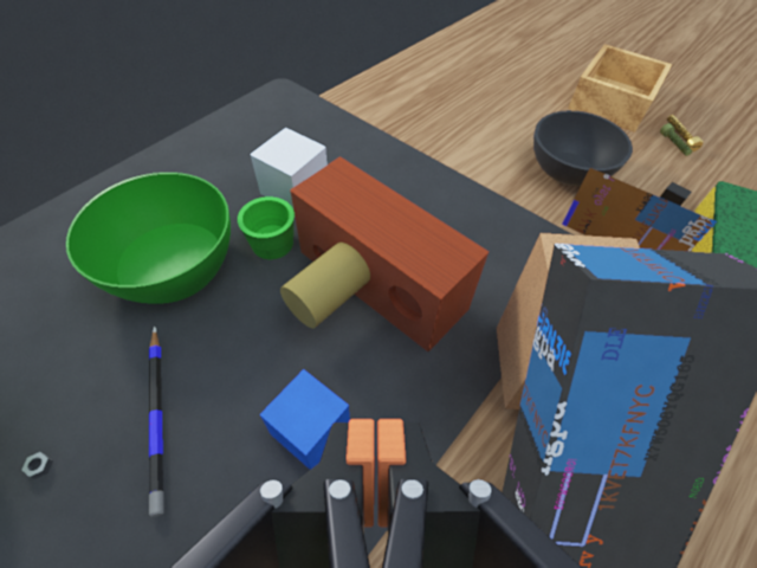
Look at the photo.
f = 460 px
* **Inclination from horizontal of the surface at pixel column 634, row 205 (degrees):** 90
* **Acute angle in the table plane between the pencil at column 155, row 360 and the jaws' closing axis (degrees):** 74
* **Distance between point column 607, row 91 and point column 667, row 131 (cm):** 8.1
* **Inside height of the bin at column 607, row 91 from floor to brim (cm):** 3.5
